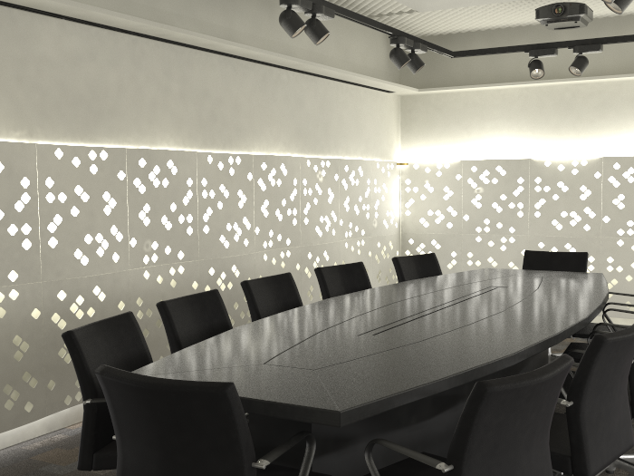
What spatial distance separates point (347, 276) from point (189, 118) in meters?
1.35

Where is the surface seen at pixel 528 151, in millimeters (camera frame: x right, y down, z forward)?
(1827, -743, 6932)

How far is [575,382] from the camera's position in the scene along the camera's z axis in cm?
240

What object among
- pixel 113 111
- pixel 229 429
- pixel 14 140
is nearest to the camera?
pixel 229 429

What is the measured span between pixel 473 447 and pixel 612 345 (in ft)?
2.50

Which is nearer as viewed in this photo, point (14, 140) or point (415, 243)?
point (14, 140)

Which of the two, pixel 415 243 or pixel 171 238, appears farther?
pixel 415 243

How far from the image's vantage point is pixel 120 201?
427 cm

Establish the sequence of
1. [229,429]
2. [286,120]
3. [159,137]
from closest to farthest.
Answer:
[229,429], [159,137], [286,120]

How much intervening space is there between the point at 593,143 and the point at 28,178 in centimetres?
469

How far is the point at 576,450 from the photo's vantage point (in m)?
2.41

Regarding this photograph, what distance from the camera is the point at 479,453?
1.88 metres

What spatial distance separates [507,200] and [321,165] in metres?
1.80

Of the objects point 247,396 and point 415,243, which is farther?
point 415,243

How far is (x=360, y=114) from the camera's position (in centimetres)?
680

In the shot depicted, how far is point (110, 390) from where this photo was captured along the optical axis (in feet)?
6.59

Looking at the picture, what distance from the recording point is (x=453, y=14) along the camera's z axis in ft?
20.2

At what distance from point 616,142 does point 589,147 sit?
0.22 meters

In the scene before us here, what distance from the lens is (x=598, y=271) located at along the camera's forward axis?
656 centimetres

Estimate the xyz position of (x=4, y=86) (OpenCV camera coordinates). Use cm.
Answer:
(-143, -69, 369)

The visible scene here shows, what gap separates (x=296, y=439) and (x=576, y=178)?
5.18 metres

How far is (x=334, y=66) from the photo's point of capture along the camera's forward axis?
638 centimetres

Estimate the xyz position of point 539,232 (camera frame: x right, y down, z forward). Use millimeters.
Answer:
(1882, -46, 6774)
